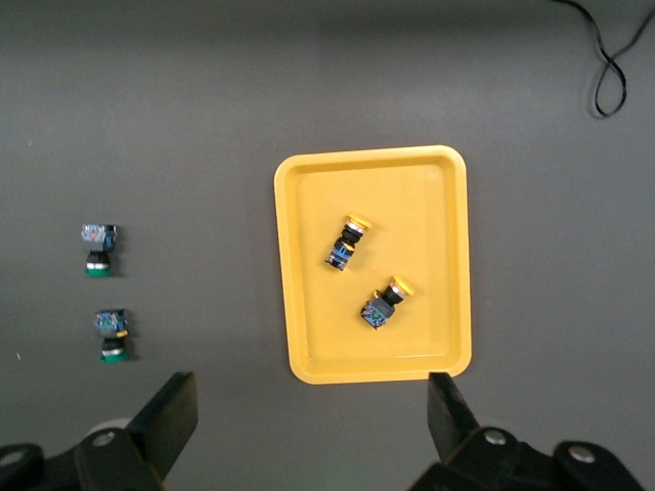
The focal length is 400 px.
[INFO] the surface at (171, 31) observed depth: 57.1 cm
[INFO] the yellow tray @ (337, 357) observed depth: 61.0 cm
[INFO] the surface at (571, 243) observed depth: 57.3 cm
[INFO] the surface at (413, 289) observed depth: 59.2 cm
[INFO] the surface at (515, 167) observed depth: 56.5 cm
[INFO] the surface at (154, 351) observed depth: 63.0 cm
